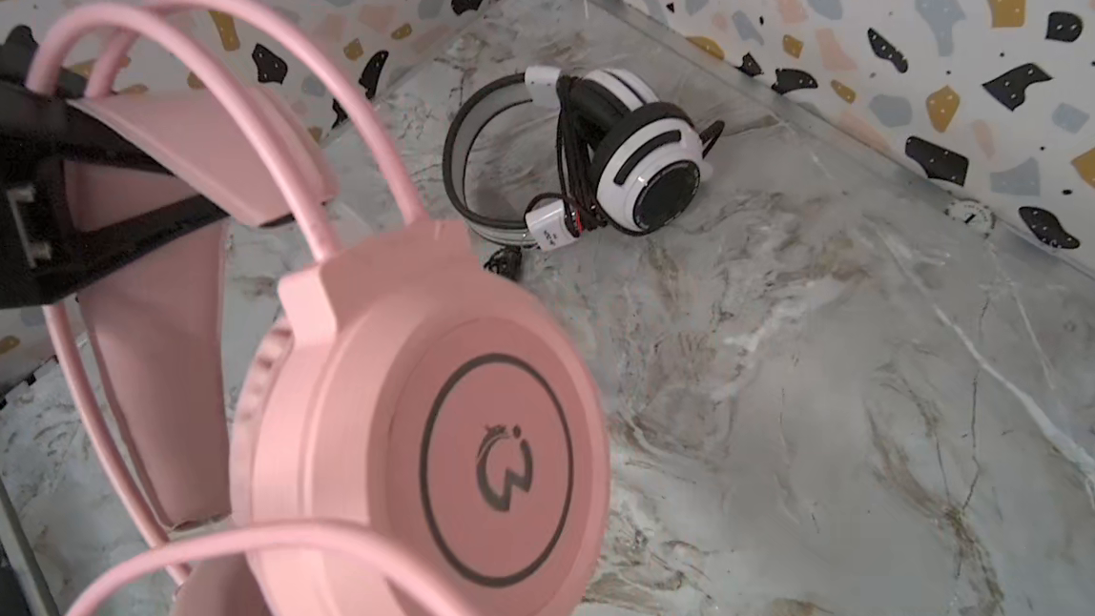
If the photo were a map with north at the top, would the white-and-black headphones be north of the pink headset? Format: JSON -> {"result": "yes"}
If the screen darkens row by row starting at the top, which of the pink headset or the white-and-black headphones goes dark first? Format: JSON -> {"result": "the white-and-black headphones"}
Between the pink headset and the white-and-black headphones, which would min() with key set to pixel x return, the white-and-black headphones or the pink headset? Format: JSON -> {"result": "the pink headset"}
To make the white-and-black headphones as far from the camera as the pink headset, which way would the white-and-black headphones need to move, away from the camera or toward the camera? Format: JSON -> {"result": "toward the camera"}
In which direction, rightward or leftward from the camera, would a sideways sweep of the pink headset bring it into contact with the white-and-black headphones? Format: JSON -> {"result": "rightward"}
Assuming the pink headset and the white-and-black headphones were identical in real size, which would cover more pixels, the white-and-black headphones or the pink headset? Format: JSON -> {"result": "the pink headset"}
